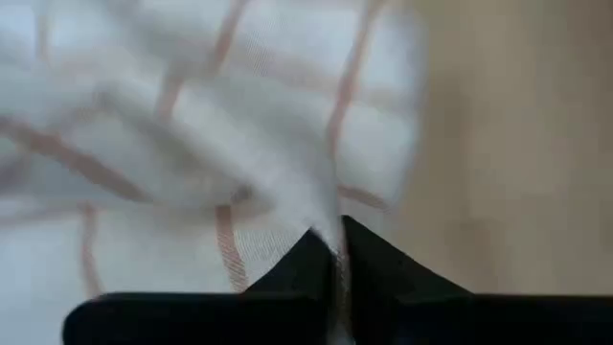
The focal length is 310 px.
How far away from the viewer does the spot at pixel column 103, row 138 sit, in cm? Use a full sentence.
The spot at pixel column 103, row 138 has a depth from the camera of 16.8 cm.
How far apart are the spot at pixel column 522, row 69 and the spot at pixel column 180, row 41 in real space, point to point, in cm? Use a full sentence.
From the spot at pixel column 522, row 69 to the spot at pixel column 180, row 41 it is 22.0 cm.
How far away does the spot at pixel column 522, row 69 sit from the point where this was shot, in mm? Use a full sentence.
The z-distance from the camera to the spot at pixel column 522, row 69 is 203 mm.
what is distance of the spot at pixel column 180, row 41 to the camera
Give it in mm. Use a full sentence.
Measured from the camera, the spot at pixel column 180, row 41 is 185 mm away.
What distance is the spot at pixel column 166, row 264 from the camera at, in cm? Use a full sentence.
The z-distance from the camera to the spot at pixel column 166, row 264 is 15.9 cm.
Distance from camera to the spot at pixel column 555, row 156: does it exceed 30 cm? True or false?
False.
